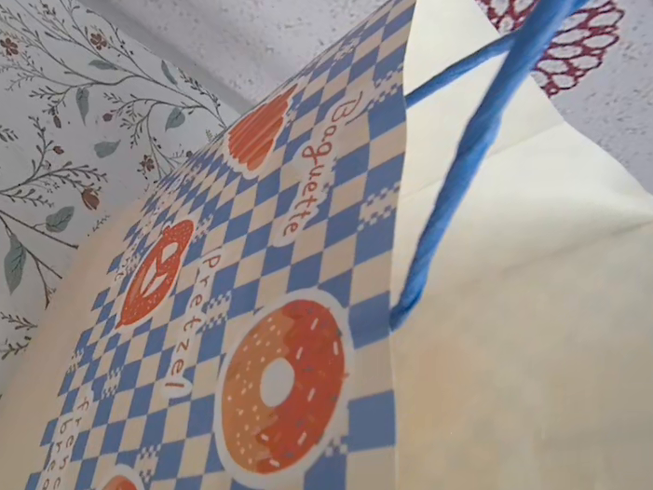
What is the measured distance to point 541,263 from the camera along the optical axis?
0.36 meters

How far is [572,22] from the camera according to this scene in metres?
0.66

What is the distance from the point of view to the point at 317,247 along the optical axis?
200 millimetres

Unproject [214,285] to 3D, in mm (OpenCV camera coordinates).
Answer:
(-40, 14, 232)

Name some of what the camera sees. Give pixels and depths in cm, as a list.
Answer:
- bag (189, 376): 20.9 cm

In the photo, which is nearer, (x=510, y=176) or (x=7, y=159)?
(x=510, y=176)

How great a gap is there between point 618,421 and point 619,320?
0.04 metres

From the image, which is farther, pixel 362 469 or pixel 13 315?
pixel 13 315

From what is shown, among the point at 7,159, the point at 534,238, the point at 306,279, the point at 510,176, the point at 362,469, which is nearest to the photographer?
the point at 362,469

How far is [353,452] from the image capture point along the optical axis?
5.96 inches

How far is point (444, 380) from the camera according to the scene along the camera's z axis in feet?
1.18

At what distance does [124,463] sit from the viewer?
20.7cm

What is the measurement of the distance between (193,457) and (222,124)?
1.496 feet

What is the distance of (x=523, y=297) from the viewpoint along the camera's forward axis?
360mm

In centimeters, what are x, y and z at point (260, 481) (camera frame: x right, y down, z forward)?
(-1.7, 5.6, 16.4)

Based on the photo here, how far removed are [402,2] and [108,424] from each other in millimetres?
181

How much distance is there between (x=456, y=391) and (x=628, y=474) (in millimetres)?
81

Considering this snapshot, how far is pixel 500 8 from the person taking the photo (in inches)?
25.29
